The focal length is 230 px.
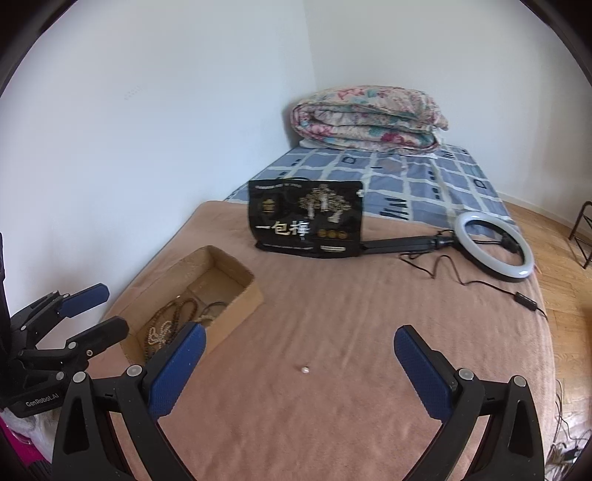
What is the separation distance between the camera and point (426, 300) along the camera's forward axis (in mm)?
354

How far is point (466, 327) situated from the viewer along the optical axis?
0.296 metres

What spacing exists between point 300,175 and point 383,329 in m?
0.675

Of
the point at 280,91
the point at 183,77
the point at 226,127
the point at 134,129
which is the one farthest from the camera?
the point at 280,91

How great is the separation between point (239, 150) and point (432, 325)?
2.754ft

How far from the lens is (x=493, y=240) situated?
43.1cm

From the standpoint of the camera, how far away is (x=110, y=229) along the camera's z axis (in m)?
0.424

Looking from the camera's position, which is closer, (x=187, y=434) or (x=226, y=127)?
(x=187, y=434)

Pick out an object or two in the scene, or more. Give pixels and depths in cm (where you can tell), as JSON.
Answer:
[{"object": "open cardboard box", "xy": [241, 272], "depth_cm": 40.6}, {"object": "black snack bag", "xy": [307, 222], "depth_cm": 45.3}, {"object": "ring light", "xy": [494, 246]}, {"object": "loose pearl", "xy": [304, 369], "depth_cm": 29.9}]

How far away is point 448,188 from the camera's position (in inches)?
26.11

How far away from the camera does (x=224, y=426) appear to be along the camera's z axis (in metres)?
0.243

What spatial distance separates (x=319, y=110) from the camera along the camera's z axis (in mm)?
918

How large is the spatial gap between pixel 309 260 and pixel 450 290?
29.2cm

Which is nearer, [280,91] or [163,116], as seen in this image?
[163,116]

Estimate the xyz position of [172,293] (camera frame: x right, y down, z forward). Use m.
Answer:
(-0.259, 0.075, 0.417)

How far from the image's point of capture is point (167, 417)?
0.248 metres

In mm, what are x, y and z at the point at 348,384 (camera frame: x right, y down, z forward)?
(71, 177, 275)

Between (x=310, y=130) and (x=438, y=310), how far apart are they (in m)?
0.984
